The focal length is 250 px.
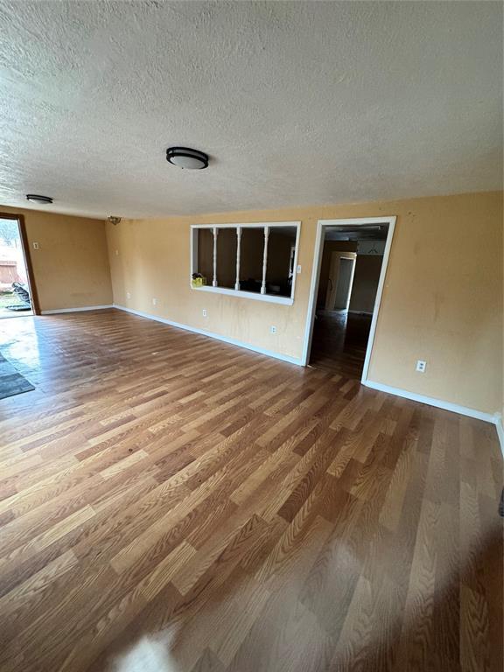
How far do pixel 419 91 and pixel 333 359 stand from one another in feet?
11.5

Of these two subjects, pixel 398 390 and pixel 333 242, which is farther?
pixel 333 242

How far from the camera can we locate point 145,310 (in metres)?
6.42

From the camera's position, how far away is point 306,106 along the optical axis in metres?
1.33

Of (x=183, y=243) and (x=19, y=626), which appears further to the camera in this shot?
(x=183, y=243)

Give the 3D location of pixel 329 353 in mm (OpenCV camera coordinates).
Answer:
(1384, 320, 4512)

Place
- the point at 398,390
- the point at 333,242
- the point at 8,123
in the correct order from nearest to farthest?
the point at 8,123
the point at 398,390
the point at 333,242

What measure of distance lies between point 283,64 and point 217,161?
121 centimetres

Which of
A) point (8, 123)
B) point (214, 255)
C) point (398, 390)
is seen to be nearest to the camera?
point (8, 123)

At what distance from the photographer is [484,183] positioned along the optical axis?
2219 mm

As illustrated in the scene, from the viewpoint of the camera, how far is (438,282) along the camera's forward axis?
2770mm

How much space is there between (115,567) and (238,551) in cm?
61

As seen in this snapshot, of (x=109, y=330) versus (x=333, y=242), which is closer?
(x=109, y=330)

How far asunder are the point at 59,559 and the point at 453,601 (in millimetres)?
1913

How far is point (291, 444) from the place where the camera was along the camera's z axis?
216 cm

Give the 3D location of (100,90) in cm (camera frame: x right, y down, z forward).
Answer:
(-78, -126, 130)

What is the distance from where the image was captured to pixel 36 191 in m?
3.65

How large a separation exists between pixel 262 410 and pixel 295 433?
0.46 m

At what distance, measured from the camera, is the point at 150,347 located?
433 cm

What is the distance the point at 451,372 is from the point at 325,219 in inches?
94.9

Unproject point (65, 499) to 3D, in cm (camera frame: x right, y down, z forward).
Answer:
(-117, 102, 158)

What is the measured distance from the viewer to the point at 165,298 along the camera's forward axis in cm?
582

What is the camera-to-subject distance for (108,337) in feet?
15.6
